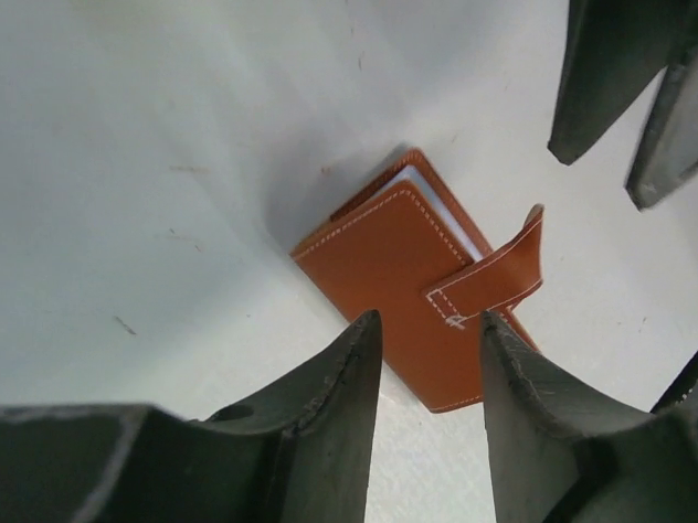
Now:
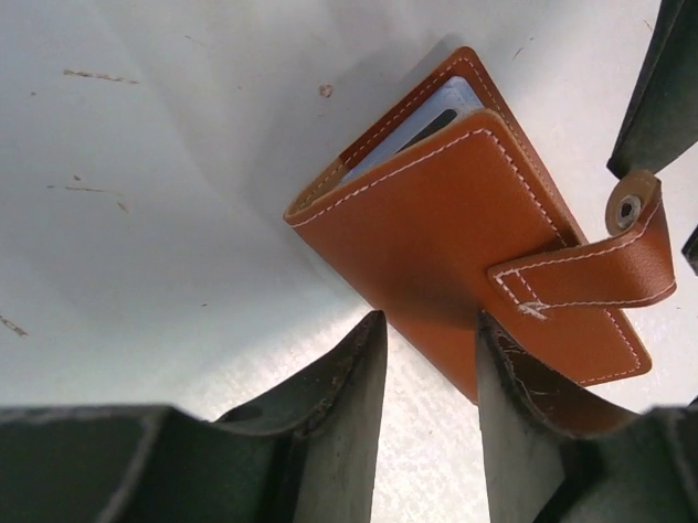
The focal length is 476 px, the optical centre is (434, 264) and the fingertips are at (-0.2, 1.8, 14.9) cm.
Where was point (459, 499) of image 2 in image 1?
[451, 487]
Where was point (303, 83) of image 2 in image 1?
[311, 167]
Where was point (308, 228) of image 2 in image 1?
[304, 261]
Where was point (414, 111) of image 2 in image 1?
[384, 184]
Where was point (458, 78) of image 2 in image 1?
[410, 166]
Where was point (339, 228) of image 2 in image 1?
[323, 261]
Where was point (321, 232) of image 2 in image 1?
[312, 263]
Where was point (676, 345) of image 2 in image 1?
[625, 357]
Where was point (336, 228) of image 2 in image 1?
[321, 261]
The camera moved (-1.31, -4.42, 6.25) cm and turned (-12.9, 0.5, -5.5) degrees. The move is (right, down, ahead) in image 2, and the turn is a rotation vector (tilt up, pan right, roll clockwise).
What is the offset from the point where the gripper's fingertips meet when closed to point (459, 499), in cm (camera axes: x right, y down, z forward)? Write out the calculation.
In image 1: (451, 487)
Lens distortion: small
Corrected for the turn = (451, 487) rotated by (12.9, -0.5, 5.5) degrees = (431, 367)
Disparity in y = 367 - 499 = -132 px
Pixels from centre = 367 - 264 = 103 px
Depth = (focal length * move down - pixels from centre * move ahead) / disparity = (476 * (-4.42) - 103 * 6.25) / (-132) = (-2103.92 - 643.75) / (-132) = -2747.67 / (-132) = 20.8 cm
Right of the camera = (x - centre x) * depth / focal length = (459 - 434) * 20.8 / 476 = 1.1 cm
Down from the camera = (y - centre y) * depth / focal length = (499 - 264) * 20.8 / 476 = 10.3 cm
Offset = (right, down, depth) - fingertips = (1.1, 10.3, 20.8) - (-0.2, 1.8, 14.9) = (1.3, 8.5, 5.9) cm
Would closing now pinch that exact spot? no
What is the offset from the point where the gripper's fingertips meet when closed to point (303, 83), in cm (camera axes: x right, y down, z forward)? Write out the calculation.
In image 1: (311, 167)
Lens distortion: small
Corrected for the turn = (311, 167) rotated by (12.9, -0.5, 5.5) degrees = (313, 35)
Disparity in y = 35 - 83 = -48 px
Pixels from centre = 35 - 264 = -229 px
Depth = (focal length * move down - pixels from centre * move ahead) / disparity = (476 * (-4.42) - (-229) * 6.25) / (-48) = (-2103.92 - (-1431.25)) / (-48) = -672.67 / (-48) = 14.0 cm
Right of the camera = (x - centre x) * depth / focal length = (303 - 434) * 14.0 / 476 = -3.9 cm
Down from the camera = (y - centre y) * depth / focal length = (83 - 264) * 14.0 / 476 = -5.3 cm
Offset = (right, down, depth) - fingertips = (-3.9, -5.3, 14.0) - (-0.2, 1.8, 14.9) = (-3.7, -7.1, -0.9) cm
Would closing now pinch that exact spot? no
